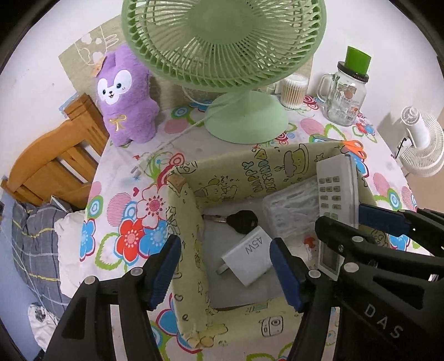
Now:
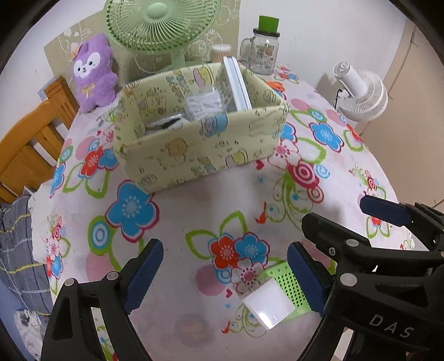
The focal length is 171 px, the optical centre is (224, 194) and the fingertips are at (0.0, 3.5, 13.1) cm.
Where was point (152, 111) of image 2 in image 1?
[214, 199]
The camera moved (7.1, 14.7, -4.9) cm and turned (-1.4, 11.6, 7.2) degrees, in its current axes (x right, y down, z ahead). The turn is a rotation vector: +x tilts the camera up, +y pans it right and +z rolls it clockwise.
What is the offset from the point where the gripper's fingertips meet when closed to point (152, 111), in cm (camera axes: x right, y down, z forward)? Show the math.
In image 1: (214, 199)
Lens distortion: too large to triangulate
Depth by eye ≈ 24.8 cm
Right of the camera ≈ -12.2 cm
Down from the camera ≈ -14.2 cm
From the fingertips = (right, down, depth) - fingertips = (-12.2, -14.2, 24.8) - (0.0, 3.5, 13.1) = (-12.2, -17.7, 11.7) cm
If I closed now, would that point be between the fingertips? no
